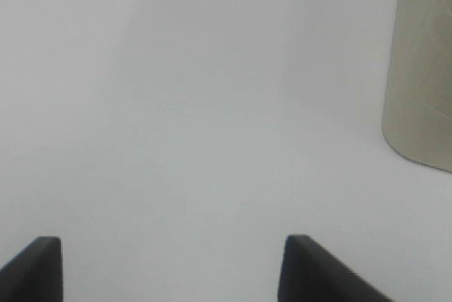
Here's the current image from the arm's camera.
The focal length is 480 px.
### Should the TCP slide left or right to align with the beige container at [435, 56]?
right

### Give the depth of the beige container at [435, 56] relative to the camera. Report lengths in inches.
12.5 in

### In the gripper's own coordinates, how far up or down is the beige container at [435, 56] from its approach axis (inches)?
up by 0.5 in

